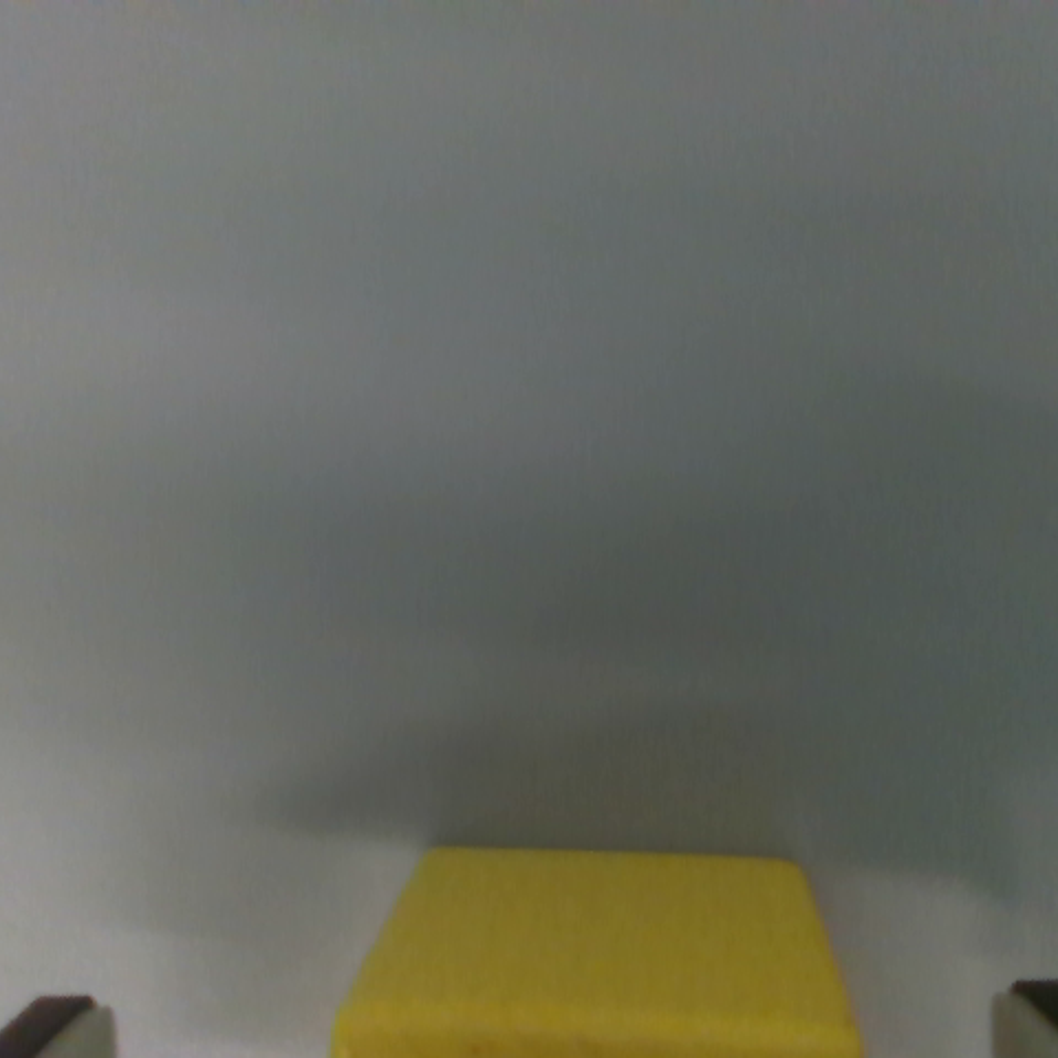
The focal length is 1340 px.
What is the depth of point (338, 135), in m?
0.15
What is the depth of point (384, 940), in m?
0.12
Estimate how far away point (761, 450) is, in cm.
14.7
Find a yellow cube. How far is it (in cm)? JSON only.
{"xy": [510, 953], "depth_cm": 12.0}
